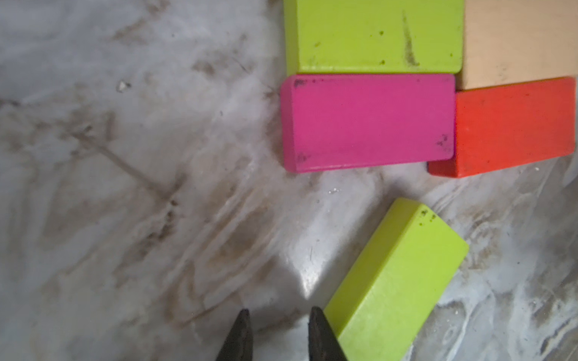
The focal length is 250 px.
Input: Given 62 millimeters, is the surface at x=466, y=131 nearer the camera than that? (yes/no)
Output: No.
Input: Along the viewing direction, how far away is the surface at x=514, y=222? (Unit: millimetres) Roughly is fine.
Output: It's about 127 millimeters away.
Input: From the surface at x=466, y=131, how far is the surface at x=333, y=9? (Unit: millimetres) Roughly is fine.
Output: ~62 millimeters
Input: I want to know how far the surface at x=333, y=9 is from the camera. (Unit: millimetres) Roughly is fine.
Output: Somewhere near 76 millimeters.
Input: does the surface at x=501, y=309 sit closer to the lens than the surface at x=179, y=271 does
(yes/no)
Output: No.
